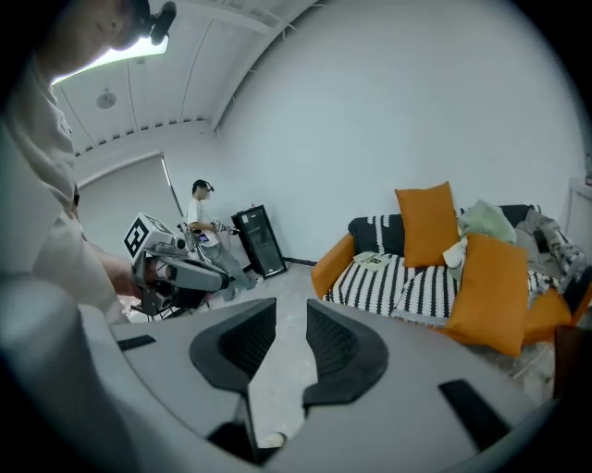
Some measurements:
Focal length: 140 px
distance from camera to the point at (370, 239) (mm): 1067
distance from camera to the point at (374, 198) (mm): 1009
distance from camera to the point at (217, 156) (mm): 2050
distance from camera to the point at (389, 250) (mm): 969
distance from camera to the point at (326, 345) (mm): 78
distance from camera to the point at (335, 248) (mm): 1051
